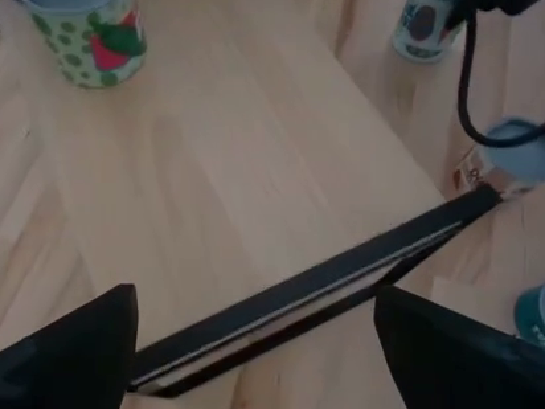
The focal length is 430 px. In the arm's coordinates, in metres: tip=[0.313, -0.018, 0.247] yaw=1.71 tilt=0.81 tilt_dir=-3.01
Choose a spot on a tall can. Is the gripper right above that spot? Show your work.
Tall can: at (423, 39)
Spot straight below the gripper: (237, 400)
Offset right in the picture: about 0.193 m
Offset up in the picture: about 0.341 m
Picture right, in the arm's axes = (cos(yaw), sin(yaw)) = (cos(1.71), sin(1.71)) = (-0.139, 0.990)
Picture up, in the arm's axes = (-sin(yaw), cos(yaw)) = (-0.990, -0.139)
Move = offset right * picture right + offset up * picture up = 0.193 * (-0.139, 0.990) + 0.341 * (-0.990, -0.139) = (-0.364, 0.144) m
Goal = tip + move = (0.313, -0.018) + (-0.364, 0.144) = (-0.051, 0.126) m
Length of the move = sqrt((-0.364)^2 + 0.144^2) = 0.391 m
Lined up (within 0.02 m)? 0.391 >= 0.02, so no
